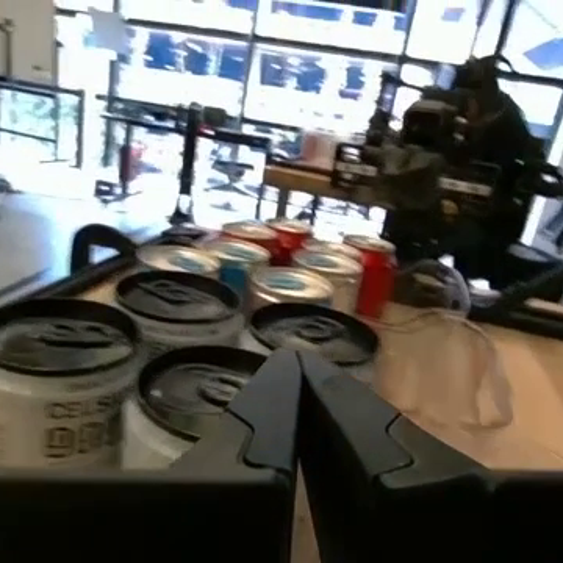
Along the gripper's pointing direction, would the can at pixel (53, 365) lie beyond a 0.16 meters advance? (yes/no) No
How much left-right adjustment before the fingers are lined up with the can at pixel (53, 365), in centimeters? I'd say 9.4 centimeters left.
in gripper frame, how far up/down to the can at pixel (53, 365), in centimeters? It's 5.1 centimeters down.
